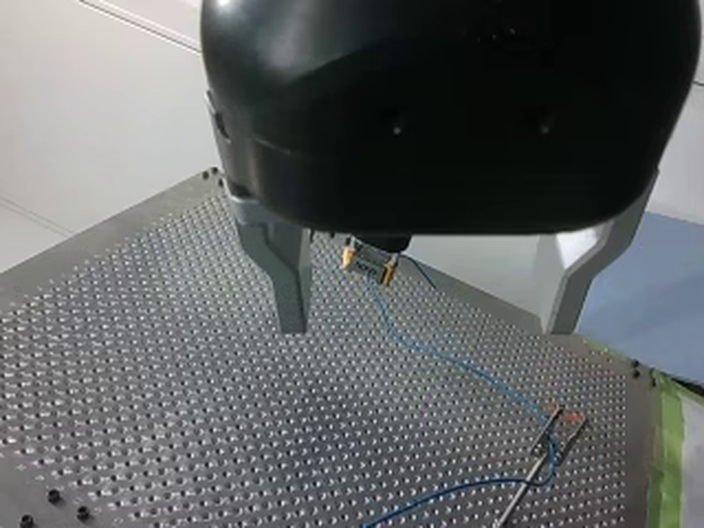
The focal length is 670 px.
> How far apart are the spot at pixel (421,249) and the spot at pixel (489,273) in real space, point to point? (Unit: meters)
0.173m
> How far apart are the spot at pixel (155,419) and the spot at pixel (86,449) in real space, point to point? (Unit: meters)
0.072m
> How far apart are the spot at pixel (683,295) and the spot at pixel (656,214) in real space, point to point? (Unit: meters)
0.269m
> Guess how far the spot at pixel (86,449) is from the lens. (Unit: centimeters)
62.6cm
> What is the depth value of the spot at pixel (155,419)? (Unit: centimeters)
67.8cm
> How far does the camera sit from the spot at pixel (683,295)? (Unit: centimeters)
119.8cm
